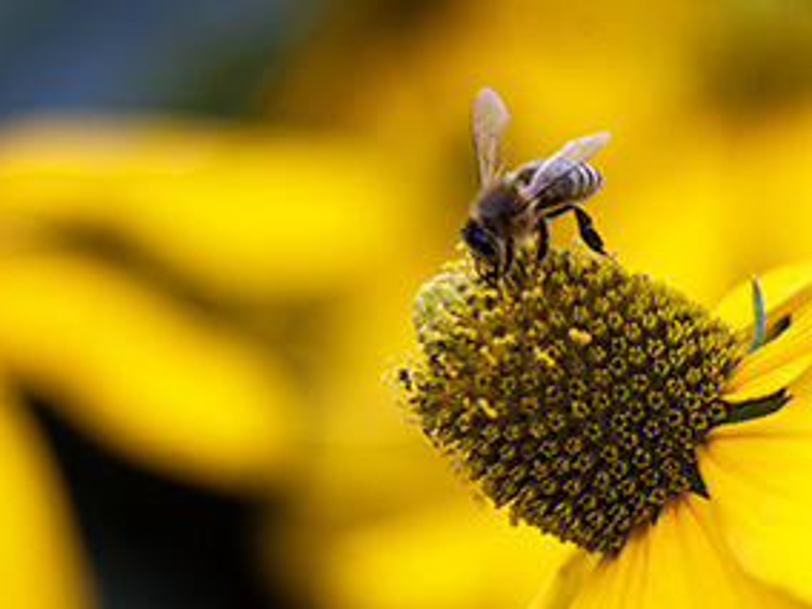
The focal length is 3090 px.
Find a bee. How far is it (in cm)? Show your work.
Position in the image: (524, 190)
Edges: (498, 275), (501, 98)
Span in the image = √((501 - 498)² + (275 - 98)²) = 177 px
Physical span ≈ 1.3 cm
Depth = focal length · physical span / span in the image = 3090 · 1.3 / 177 = 22.7 cm
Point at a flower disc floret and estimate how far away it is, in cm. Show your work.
Position in the image: (567, 390)
Edges: (418, 338), (701, 436)
Span in the image = √((701 - 418)² + (436 - 338)²) = 299 px
Physical span ≈ 2.1 cm
Depth = focal length · physical span / span in the image = 3090 · 2.1 / 299 = 21.7 cm
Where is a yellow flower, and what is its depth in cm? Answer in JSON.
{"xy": [793, 607], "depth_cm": 18.5}
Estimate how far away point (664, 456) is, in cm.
20.8
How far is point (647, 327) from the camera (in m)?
0.217
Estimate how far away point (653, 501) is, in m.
0.207
